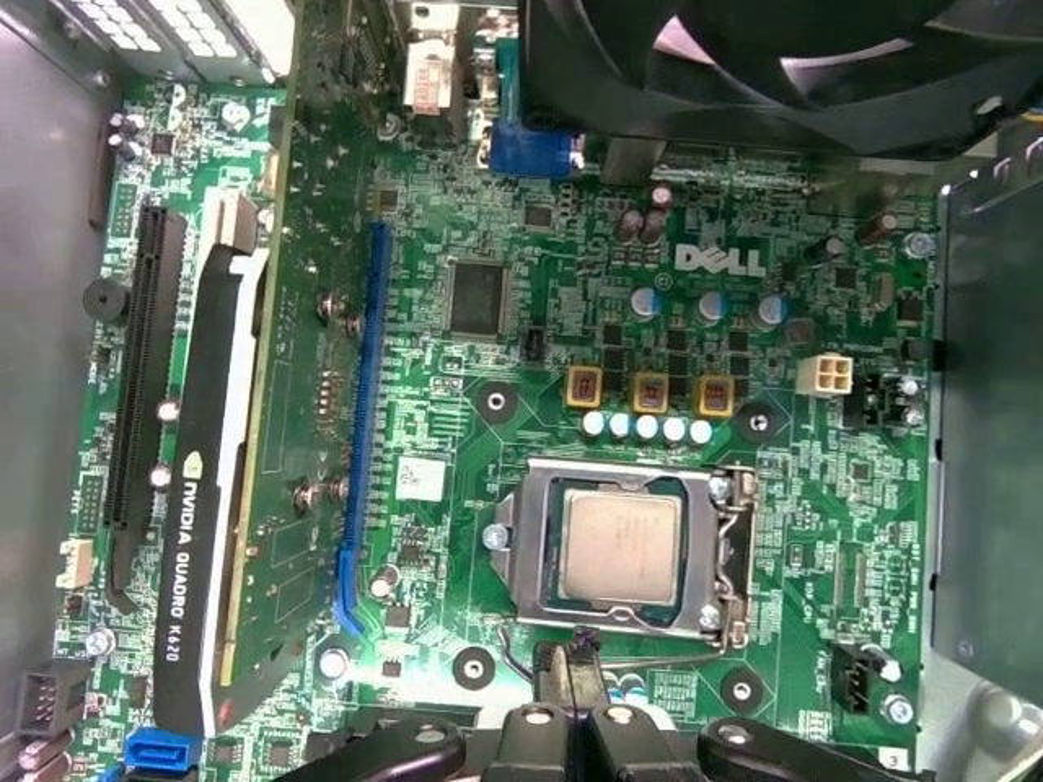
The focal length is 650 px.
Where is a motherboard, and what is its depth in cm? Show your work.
Pixel: (468, 414)
Opposite edges: (89, 384), (926, 420)
Apparent size = sqrt((926 - 89)**2 + (420 - 384)**2) = 838 px
True size ~ 23.9 cm
Distance from the camera = focal length * true size / apparent size = 650 * 23.9 / 838 = 18.5 cm
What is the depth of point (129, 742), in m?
0.17
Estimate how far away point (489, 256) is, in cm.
18.8
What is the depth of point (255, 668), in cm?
12.9
